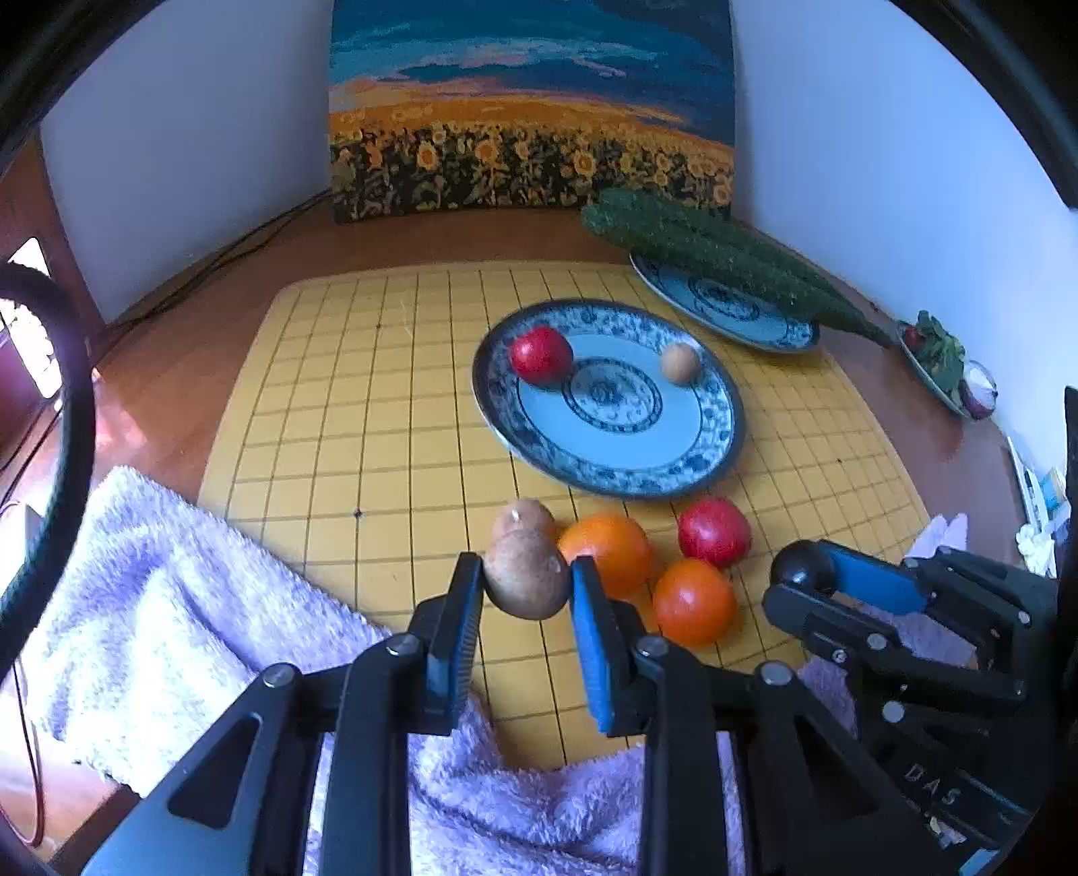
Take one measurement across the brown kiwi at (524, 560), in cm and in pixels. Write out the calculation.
Real span ~ 2.6 cm
Endpoints: (519, 528), (534, 619)
Apparent span = sqrt((534 - 519)**2 + (619 - 528)**2) = 92 px
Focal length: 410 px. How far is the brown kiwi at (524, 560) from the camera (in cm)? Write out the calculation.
Distance = focal length * real span / apparent span = 410 * 2.6 / 92 = 11.6 cm
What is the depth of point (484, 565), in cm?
11.4
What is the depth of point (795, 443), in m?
0.22
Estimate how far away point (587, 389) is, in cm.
21.8
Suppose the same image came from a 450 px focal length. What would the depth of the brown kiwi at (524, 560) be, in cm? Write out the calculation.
Distance = focal length * real span / apparent span = 450 * 2.6 / 92 = 12.7 cm
